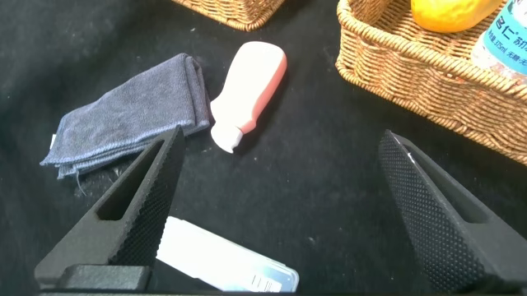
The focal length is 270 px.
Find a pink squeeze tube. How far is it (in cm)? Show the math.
Position in the image: (258, 65)
Edge pixels: (216, 144), (270, 45)
Size in pixels = sqrt((270 - 216)^2 + (144 - 45)^2) = 113 px
Real size ≈ 11.3 cm
Depth = focal length * real size / size in pixels = 270 * 11.3 / 113 = 27.0 cm
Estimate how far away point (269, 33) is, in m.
0.312
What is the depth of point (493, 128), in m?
0.196
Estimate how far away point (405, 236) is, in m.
0.199
